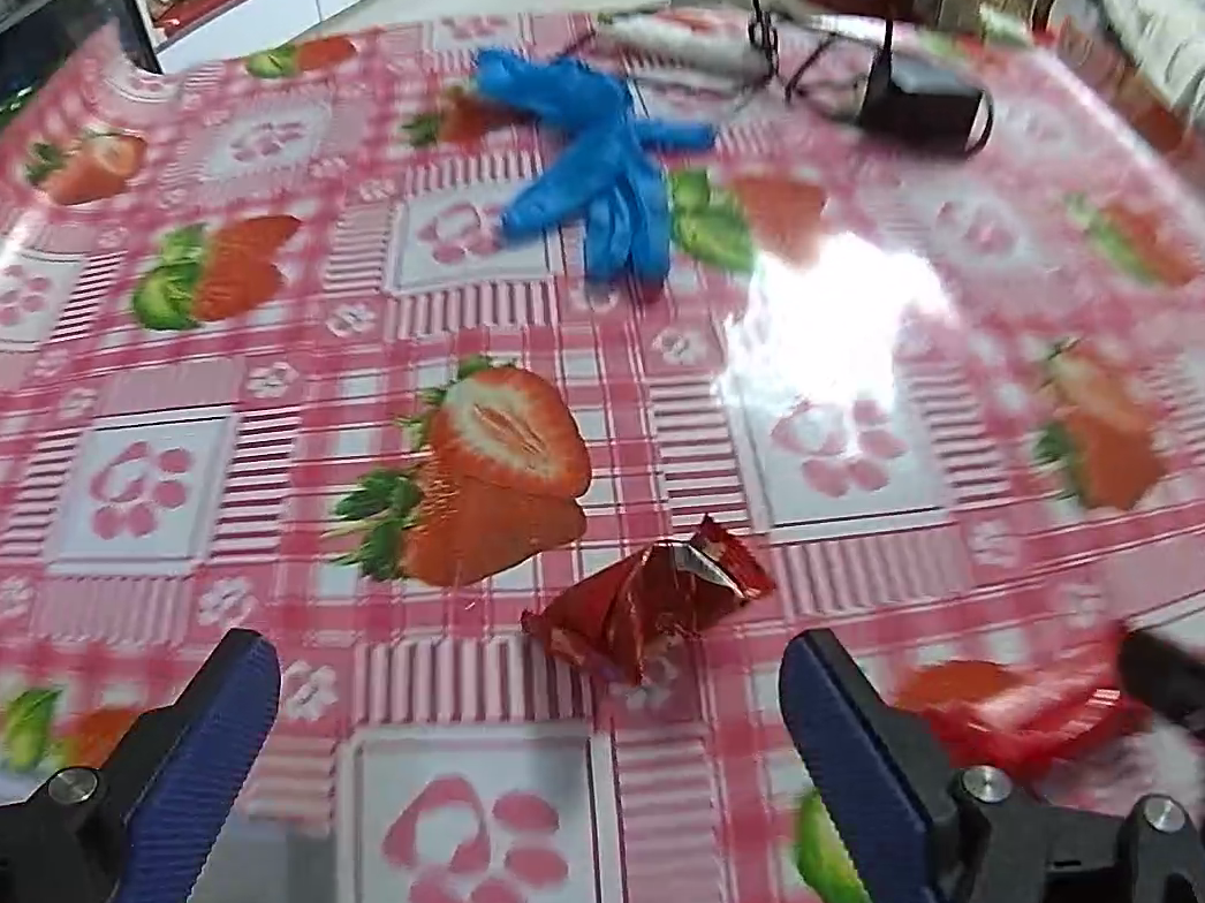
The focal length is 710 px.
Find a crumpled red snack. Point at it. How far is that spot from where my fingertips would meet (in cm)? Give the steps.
Where the fingertips would meet: pixel (526, 637), depth ≈ 13.1 cm
Crumpled red snack: pixel (649, 602), depth ≈ 17.2 cm
Ahead = object depth - fingertip depth = 17.2 - 13.1 = 4.1 cm
Right of the fingertips ≈ 3.0 cm
Down from the fingertips ≈ 0.3 cm
Distance = sqrt(ahead^2 + right^2 + down^2) = sqrt(4.1^2 + 3.0^2 + 0.3^2) = 5.1 cm
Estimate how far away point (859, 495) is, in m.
0.216
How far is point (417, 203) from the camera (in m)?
0.317
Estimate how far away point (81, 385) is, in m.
0.268
